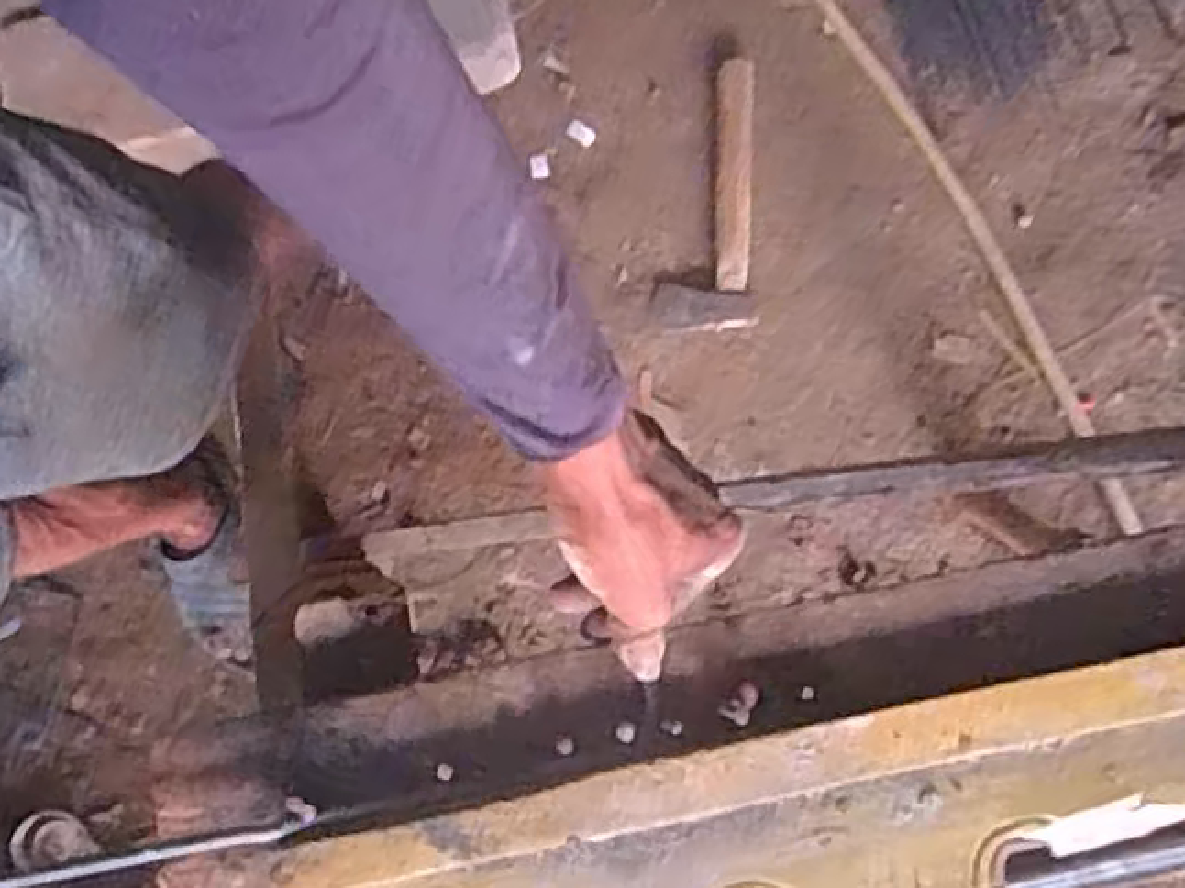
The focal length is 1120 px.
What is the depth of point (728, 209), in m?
1.405
